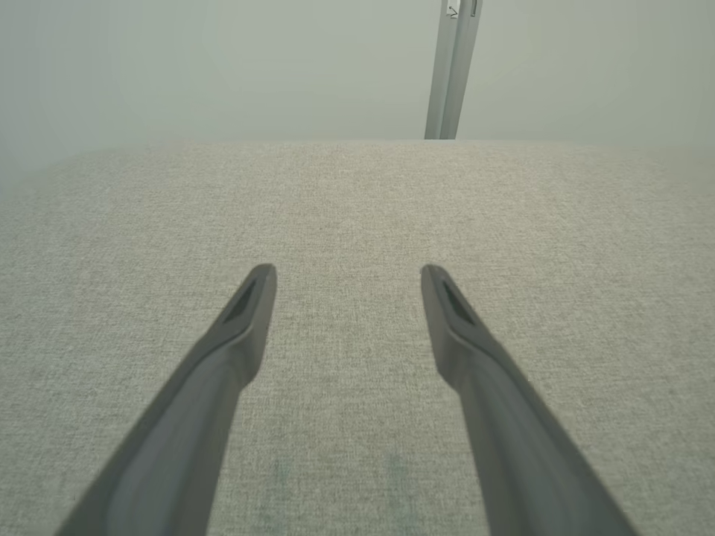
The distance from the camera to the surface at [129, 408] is 0.16 m.
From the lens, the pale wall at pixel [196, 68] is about 0.55 m away.
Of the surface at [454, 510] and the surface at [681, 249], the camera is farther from the surface at [681, 249].
